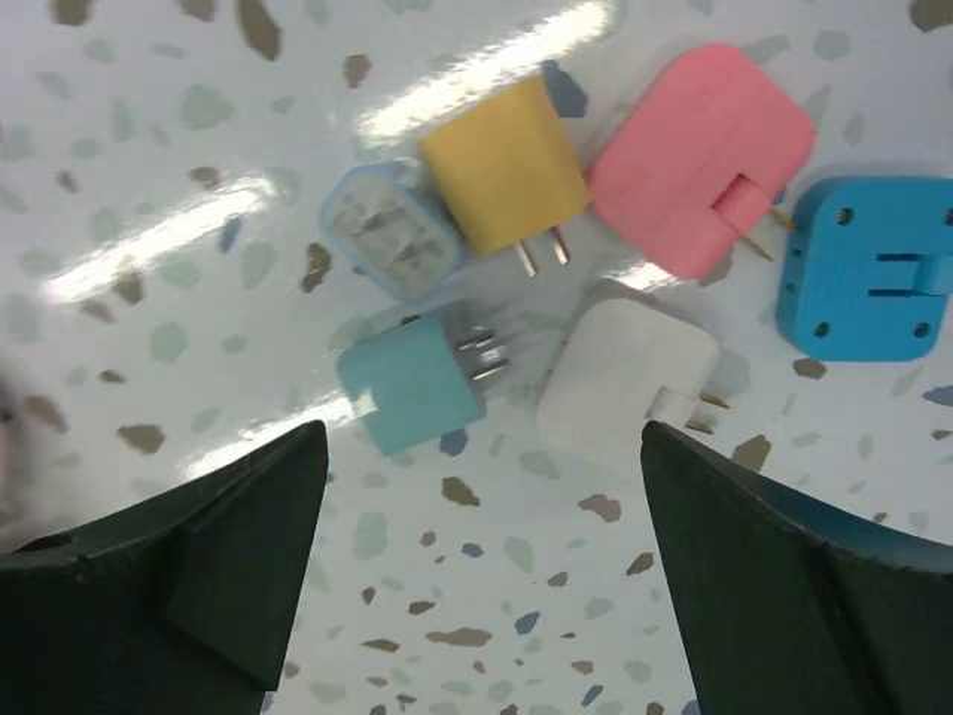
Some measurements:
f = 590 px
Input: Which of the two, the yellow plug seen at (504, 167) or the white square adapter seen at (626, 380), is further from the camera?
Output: the white square adapter
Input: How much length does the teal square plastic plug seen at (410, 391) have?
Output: about 6.2 cm
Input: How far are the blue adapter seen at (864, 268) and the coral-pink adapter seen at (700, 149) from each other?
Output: about 7.3 cm
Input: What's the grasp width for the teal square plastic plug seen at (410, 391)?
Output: about 4.2 cm
